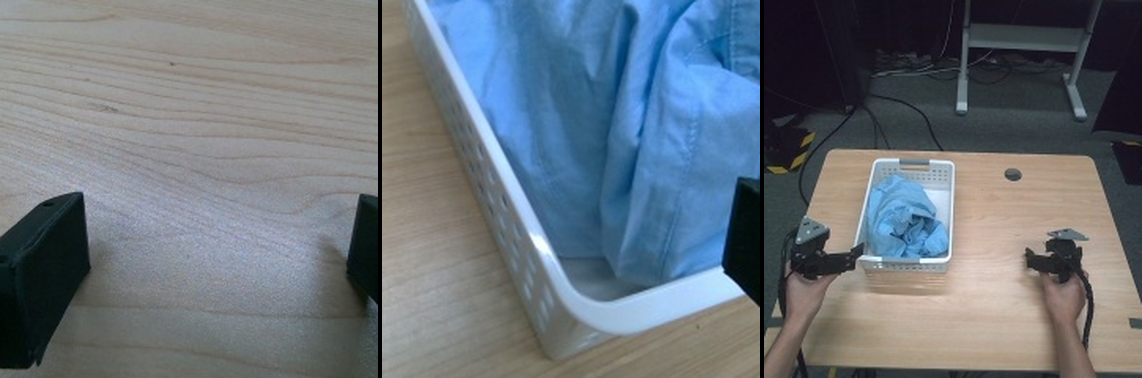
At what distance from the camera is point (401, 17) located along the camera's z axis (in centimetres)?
32.8

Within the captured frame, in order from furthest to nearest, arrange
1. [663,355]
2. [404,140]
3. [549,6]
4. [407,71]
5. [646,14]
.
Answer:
[407,71] > [404,140] > [663,355] > [549,6] > [646,14]

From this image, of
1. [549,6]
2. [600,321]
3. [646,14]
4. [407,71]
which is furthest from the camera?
[407,71]

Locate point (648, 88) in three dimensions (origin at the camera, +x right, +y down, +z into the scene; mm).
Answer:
(26, -35, 148)

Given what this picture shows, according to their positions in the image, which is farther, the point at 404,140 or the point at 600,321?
the point at 404,140

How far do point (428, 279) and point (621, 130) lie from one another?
124 millimetres

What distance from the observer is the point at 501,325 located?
197 millimetres

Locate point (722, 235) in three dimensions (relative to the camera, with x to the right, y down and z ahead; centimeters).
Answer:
(5.6, 1.7, 16.8)

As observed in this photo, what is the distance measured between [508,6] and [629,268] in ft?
0.472

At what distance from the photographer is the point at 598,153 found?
164 millimetres

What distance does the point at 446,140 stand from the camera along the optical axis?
0.259 meters

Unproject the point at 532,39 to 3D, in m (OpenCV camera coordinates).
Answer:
(-0.018, -0.068, 0.186)

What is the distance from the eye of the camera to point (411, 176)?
237 millimetres

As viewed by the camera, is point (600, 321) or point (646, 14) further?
point (646, 14)

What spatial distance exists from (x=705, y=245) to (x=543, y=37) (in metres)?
0.106

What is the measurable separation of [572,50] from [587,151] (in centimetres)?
4.0

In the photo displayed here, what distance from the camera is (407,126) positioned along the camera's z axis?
0.259m

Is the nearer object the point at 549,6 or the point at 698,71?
the point at 698,71

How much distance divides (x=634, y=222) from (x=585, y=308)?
4.1 cm

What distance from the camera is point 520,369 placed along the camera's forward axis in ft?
0.615

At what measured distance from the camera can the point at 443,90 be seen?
0.222 meters

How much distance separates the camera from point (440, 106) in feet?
0.848

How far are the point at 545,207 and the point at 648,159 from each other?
61 millimetres
